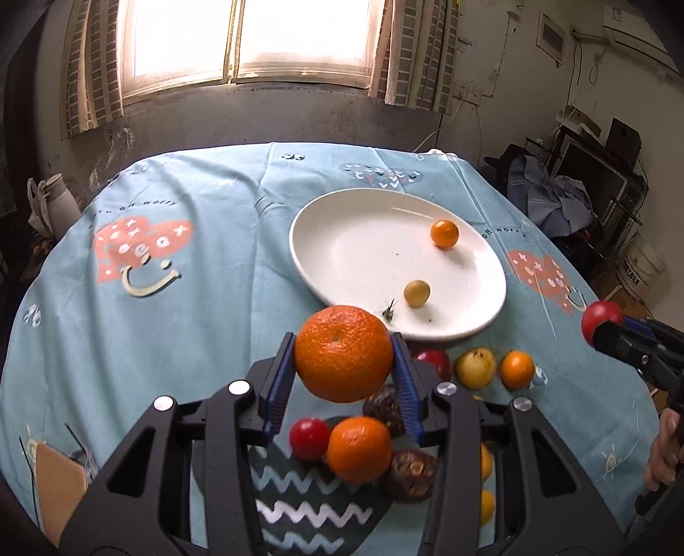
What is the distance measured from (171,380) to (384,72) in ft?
3.422

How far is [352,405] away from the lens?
18.4cm

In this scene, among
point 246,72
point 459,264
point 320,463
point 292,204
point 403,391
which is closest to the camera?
point 403,391

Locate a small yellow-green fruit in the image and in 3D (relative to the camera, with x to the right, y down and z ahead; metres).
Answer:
(417,293), at (0.074, 0.022, 0.250)

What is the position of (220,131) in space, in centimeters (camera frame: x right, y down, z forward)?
(-49.0, -56.3, 87.2)

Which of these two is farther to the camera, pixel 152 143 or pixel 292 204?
pixel 152 143

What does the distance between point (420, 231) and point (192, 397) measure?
13.35 inches

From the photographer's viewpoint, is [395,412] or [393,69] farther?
[393,69]

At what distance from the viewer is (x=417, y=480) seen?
12.7 cm

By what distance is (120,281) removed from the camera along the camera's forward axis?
212mm

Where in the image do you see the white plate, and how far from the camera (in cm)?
[342,240], 32.2 cm

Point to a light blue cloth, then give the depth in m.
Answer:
[193, 300], 0.225 m

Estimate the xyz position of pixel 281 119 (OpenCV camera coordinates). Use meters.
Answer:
(-0.240, -0.608, 0.912)

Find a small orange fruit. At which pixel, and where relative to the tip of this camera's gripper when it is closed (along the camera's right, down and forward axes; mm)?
(445, 233), offset (137, -85, 196)

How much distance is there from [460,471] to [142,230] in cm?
38.5

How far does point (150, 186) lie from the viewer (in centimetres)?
38.1

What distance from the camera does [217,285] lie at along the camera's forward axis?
0.799ft

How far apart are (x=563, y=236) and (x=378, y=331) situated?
1.055m

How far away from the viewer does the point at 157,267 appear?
9.41 inches

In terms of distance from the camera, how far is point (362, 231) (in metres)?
0.340

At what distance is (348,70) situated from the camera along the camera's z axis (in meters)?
0.830
